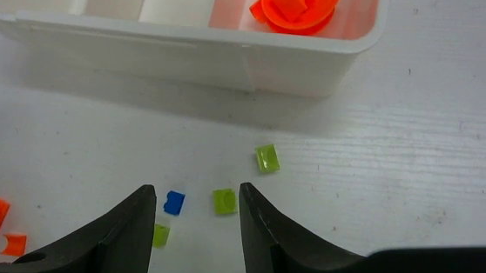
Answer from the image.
From the camera's view, does putting your hand on the right side of the blue lego at <175, 198> and pushing move the blue lego at <175, 198> toward the orange lego at <299, 0>? Return JSON.
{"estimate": "no"}

Which sideways direction, left or right, would not bring the gripper nearer to the orange lego at <299, 0> as the camera sees it? Return JSON.
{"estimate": "left"}

